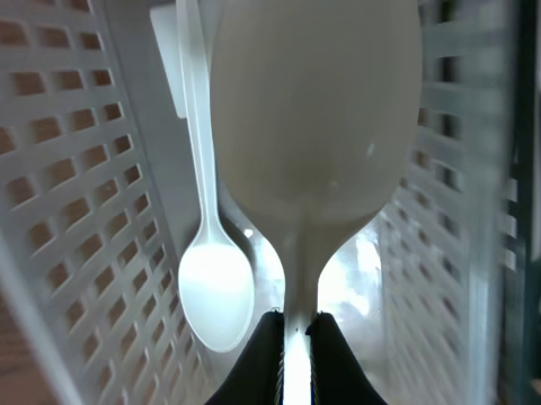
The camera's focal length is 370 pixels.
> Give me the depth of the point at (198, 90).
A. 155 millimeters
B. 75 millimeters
A.
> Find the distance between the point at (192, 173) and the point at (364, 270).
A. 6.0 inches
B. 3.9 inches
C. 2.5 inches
B.
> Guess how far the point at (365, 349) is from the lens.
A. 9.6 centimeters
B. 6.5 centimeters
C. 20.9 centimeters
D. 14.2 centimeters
C.
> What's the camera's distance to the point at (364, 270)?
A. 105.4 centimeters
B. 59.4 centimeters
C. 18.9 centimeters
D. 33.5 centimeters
C.
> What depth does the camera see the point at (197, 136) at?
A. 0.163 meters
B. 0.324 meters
A.
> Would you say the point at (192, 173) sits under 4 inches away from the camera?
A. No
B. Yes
A.
